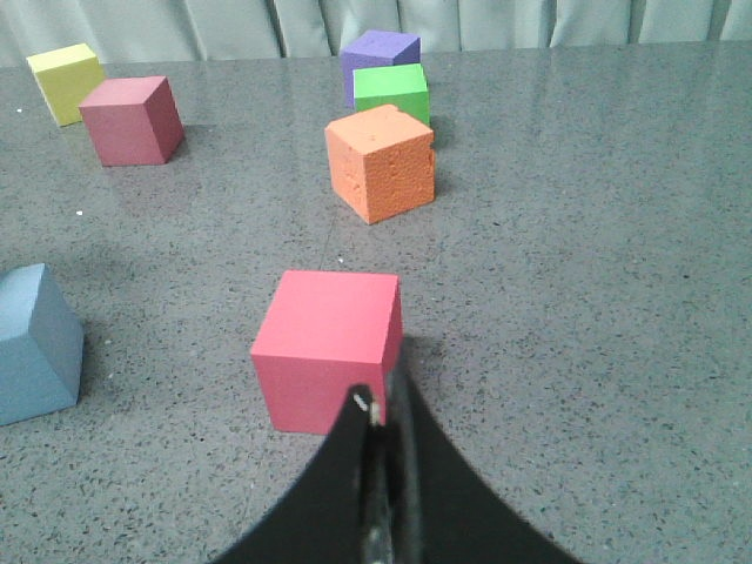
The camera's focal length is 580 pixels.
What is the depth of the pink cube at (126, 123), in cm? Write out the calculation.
True size ≈ 8.0 cm
Opposite edges: (90, 135), (175, 108)
Size in pixels = √((175 - 90)² + (135 - 108)²) = 89 px
Distance = focal length · true size / size in pixels = 580 · 8.0 / 89 = 52.1 cm
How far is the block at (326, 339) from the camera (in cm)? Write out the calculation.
True size ≈ 8.2 cm
Opposite edges: (323, 433), (329, 272)
Size in pixels = √((329 - 323)² + (433 - 272)²) = 161 px
Distance = focal length · true size / size in pixels = 580 · 8.2 / 161 = 29.5 cm
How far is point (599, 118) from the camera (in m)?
0.545
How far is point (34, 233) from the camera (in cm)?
46.7
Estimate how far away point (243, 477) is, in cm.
28.5
